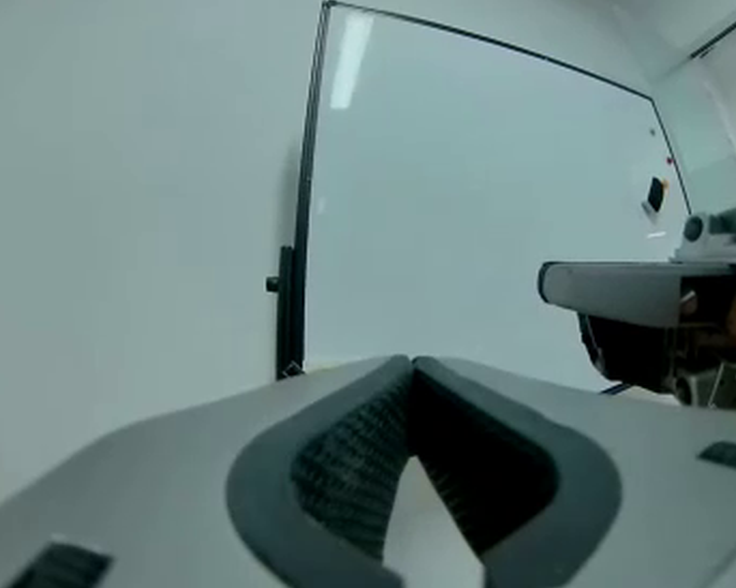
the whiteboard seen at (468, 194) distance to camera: 55.2 centimetres
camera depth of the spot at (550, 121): 60.8 centimetres
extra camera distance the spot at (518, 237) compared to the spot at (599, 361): 38.3 centimetres
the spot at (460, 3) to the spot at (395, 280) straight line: 130.9 centimetres
